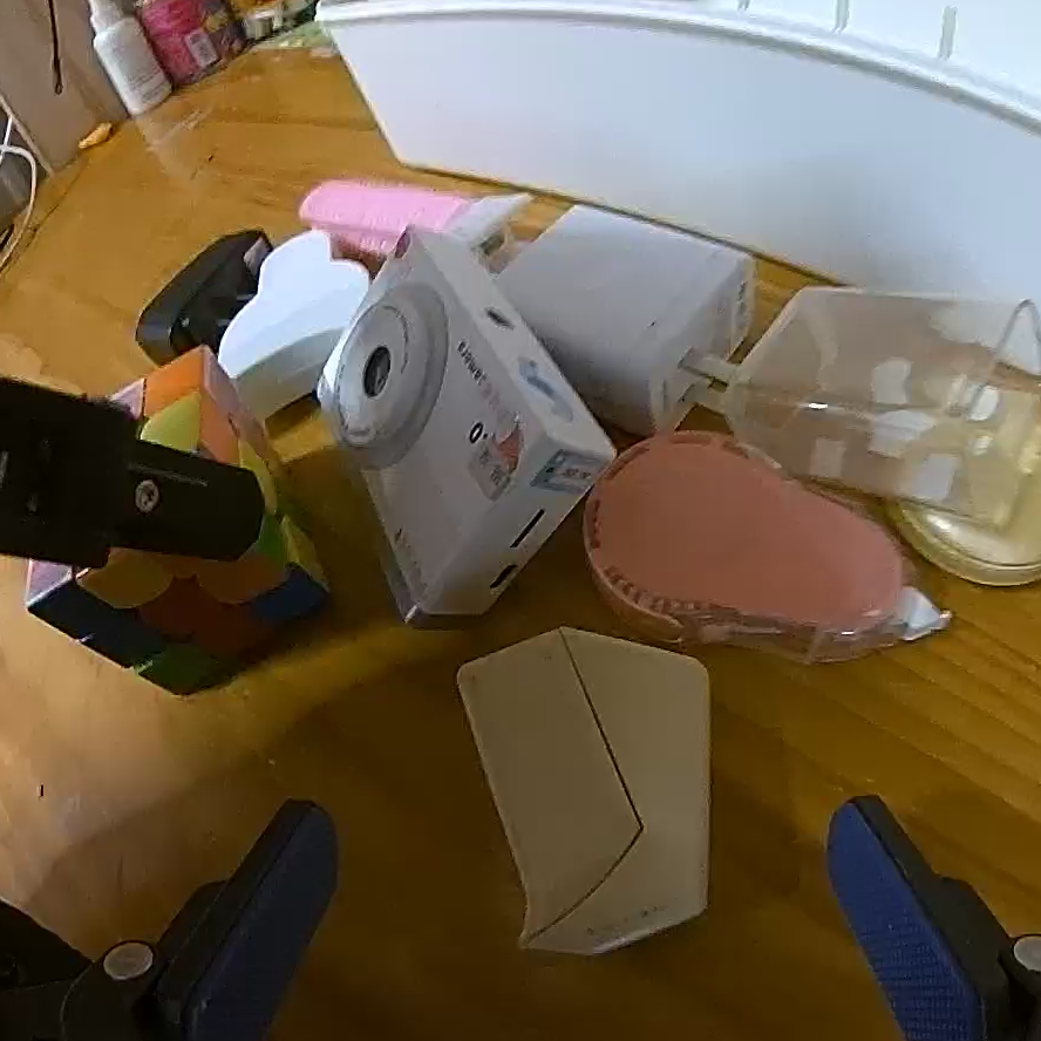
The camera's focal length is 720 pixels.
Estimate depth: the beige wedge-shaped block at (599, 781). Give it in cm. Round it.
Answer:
12 centimeters
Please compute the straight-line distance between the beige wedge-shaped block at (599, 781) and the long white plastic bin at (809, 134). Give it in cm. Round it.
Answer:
16 centimeters
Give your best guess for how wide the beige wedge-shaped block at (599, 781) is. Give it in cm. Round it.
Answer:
4 centimeters
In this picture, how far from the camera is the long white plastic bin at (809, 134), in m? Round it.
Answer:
0.15 meters
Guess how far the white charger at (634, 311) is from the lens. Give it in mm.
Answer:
162 millimeters
